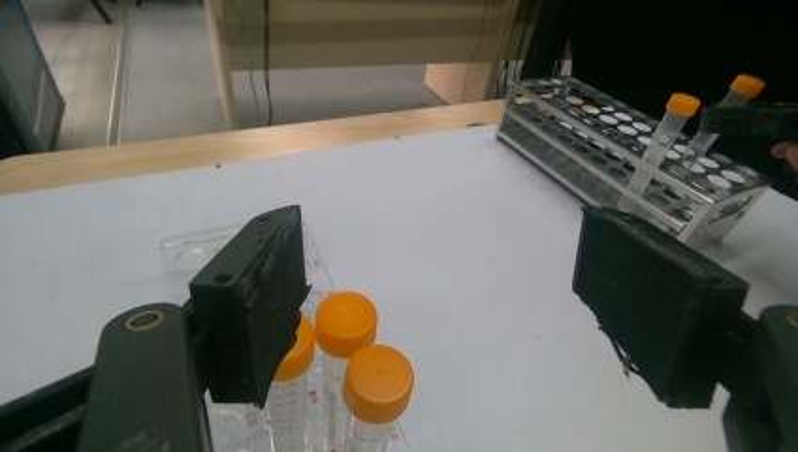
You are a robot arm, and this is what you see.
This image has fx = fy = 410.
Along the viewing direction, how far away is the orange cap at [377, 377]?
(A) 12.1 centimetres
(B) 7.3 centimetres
(A)
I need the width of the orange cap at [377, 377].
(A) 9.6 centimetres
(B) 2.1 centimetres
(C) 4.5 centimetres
(B)
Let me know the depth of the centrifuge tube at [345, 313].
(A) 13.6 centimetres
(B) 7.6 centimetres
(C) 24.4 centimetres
(A)
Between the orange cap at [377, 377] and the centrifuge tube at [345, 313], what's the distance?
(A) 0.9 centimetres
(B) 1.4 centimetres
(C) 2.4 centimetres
(C)
